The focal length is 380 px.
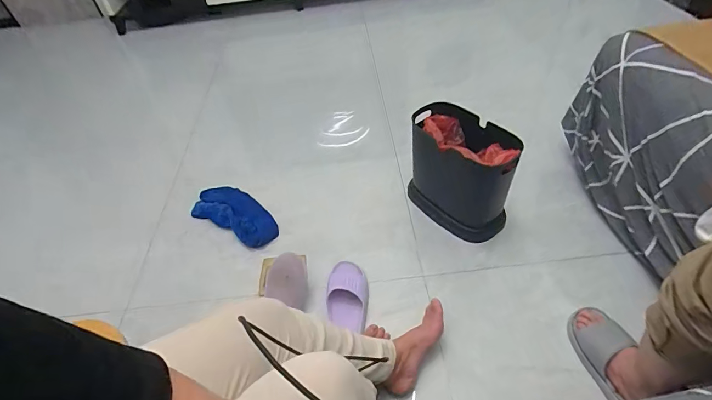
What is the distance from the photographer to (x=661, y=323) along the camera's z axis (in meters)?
0.586

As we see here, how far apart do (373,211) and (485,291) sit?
1.441 ft

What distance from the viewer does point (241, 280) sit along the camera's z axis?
1.050 metres

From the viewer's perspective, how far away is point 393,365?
29.56 inches

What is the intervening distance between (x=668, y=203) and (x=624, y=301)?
250mm

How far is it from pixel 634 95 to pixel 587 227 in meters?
0.381

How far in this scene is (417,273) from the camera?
1078mm

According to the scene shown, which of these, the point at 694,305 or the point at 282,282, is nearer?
the point at 694,305

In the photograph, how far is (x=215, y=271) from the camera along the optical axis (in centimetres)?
108.1

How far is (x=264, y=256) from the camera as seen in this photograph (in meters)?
1.091

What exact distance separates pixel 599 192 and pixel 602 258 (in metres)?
0.205

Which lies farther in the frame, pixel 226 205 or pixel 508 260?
pixel 226 205

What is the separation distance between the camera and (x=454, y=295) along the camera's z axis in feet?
3.217

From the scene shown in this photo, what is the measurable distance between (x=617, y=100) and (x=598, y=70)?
3.91 inches

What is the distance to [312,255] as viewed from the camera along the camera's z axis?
115.4 cm

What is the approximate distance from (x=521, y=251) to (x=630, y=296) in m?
0.263

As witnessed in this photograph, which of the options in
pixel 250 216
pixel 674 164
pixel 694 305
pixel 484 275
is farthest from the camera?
pixel 250 216

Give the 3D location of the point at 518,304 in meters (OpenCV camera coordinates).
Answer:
(0.401, 0.258, 0.943)

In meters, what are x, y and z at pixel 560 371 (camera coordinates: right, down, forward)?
(0.437, 0.366, 0.816)

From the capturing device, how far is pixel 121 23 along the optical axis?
223.2 centimetres

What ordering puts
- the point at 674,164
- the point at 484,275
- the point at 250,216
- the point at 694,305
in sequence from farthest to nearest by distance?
the point at 250,216
the point at 484,275
the point at 674,164
the point at 694,305

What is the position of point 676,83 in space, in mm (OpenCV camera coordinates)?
(691, -253, 826)

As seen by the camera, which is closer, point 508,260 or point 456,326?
point 456,326
